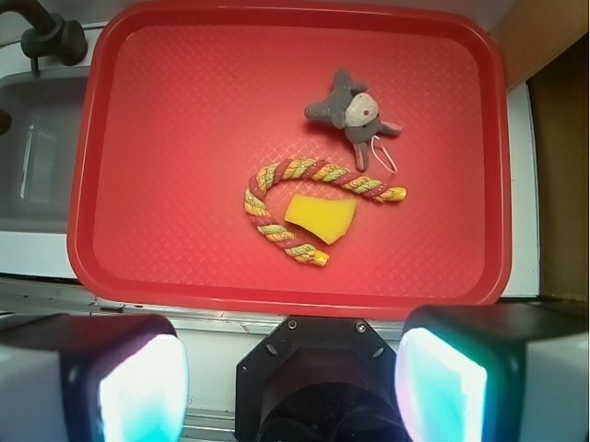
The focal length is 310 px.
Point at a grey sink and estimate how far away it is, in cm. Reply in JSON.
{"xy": [37, 157], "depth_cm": 31.5}
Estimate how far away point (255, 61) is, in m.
0.304
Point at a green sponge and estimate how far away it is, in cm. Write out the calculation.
Location: (319, 217)
Opposite edges: (285, 217), (350, 222)
Size in pixels = sqrt((350 - 285)**2 + (222 - 217)**2) = 65 px
Actual size ~ 6.0 cm
Distance = focal length * actual size / size in pixels = 310 * 6.0 / 65 = 28.6 cm
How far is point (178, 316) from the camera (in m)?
0.294
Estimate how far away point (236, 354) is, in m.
0.291
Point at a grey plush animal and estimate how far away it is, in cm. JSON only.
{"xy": [354, 115], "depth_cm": 27.0}
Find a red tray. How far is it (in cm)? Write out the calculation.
Location: (183, 138)
Opposite edges: (80, 142), (508, 172)
Size in pixels = sqrt((508 - 80)**2 + (172 - 142)**2) = 429 px
Actual size ~ 41.5 cm
Distance = focal length * actual size / size in pixels = 310 * 41.5 / 429 = 30.0 cm
